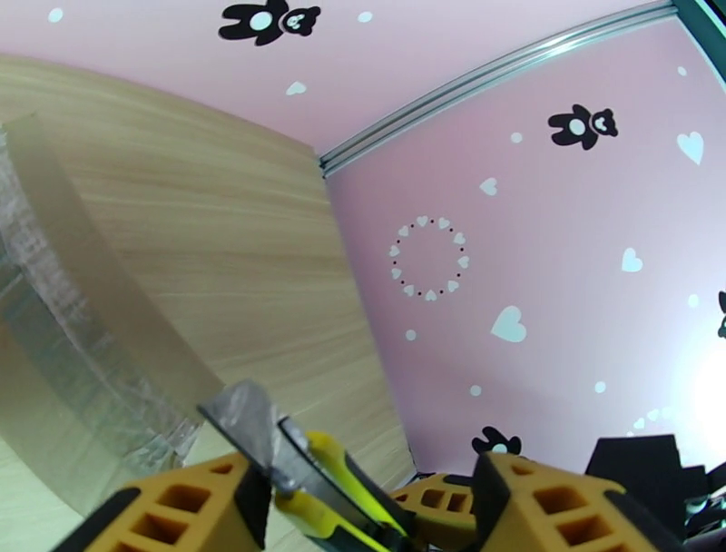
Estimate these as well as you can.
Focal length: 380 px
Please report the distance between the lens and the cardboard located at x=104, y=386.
Approximately 0.155 m.
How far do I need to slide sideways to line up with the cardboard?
That's 0.139 m left.
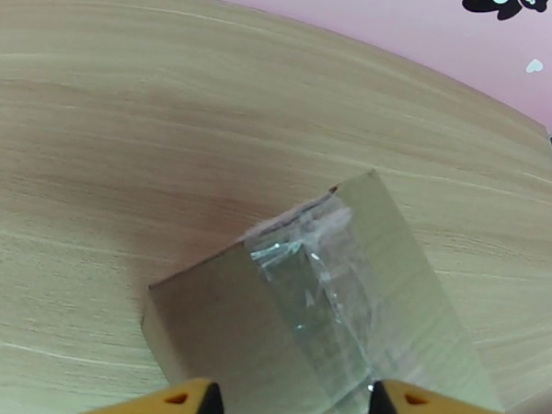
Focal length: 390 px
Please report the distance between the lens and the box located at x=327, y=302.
Approximately 0.161 m.
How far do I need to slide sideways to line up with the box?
That's 0.013 m right.
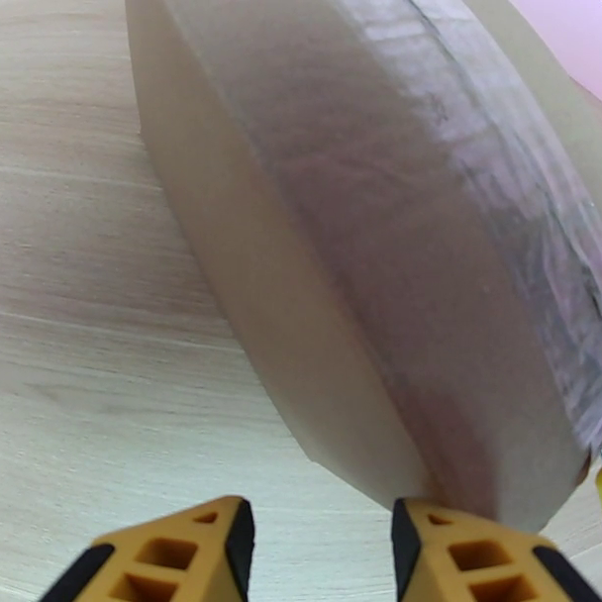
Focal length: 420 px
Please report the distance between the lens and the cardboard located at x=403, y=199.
Approximately 0.076 m.
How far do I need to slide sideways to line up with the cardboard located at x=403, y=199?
That's 0.014 m right.
